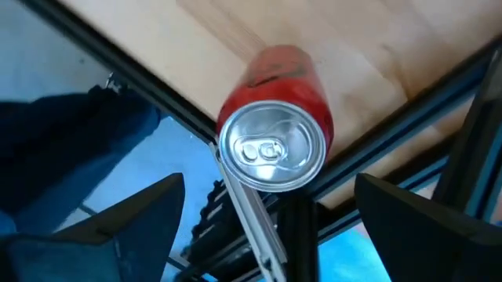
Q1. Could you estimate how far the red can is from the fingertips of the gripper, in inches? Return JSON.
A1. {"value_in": 1.4}

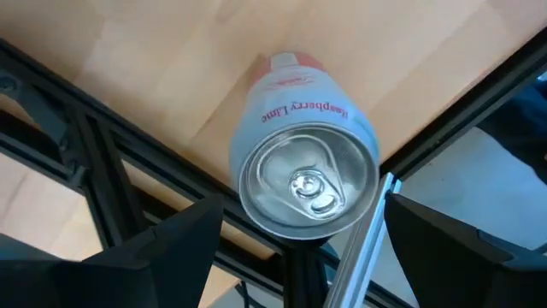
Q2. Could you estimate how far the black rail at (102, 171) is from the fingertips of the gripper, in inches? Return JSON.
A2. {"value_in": 5.6}

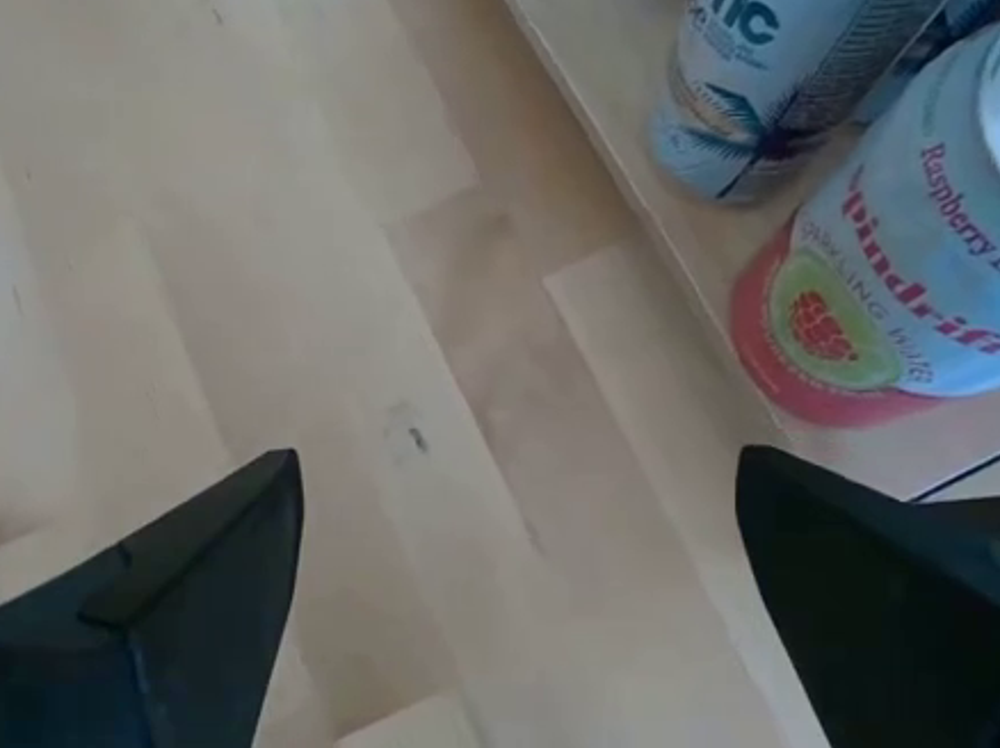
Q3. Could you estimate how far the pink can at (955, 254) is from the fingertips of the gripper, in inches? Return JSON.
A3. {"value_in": 3.7}

